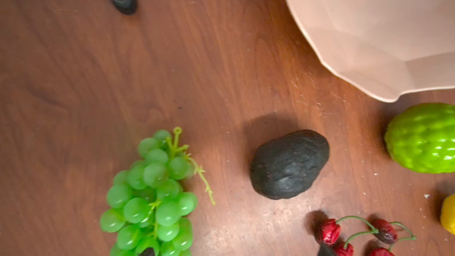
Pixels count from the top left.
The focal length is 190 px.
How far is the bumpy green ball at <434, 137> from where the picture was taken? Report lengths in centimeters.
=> 19.2 centimeters.
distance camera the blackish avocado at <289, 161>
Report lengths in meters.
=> 0.174 meters.
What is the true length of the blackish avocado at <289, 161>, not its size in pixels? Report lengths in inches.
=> 3.3 inches.
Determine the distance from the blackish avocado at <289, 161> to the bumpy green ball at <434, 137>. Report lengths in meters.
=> 0.156 meters.
